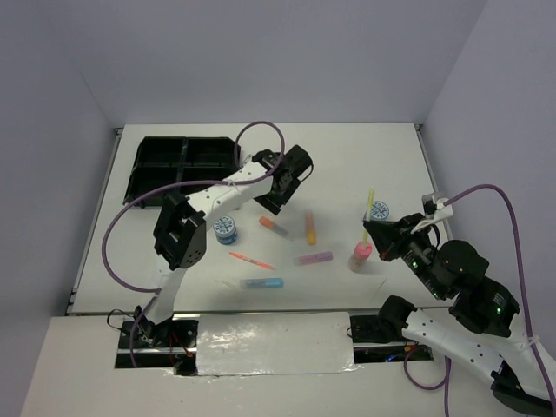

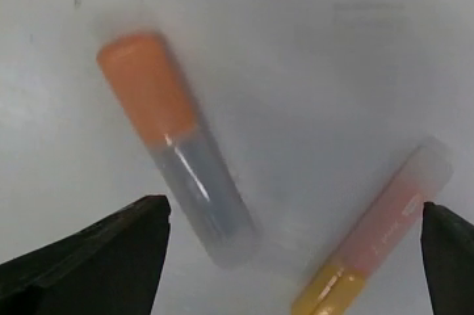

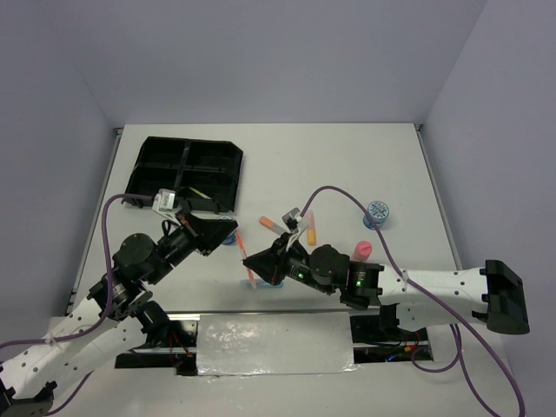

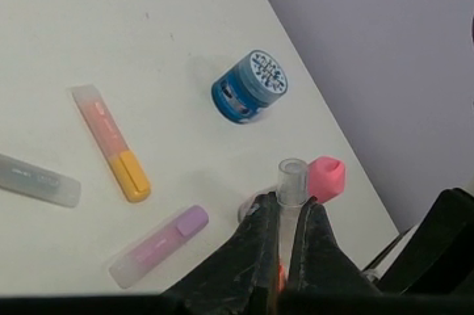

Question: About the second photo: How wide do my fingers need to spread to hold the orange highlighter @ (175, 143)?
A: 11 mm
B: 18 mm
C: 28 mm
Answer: C: 28 mm

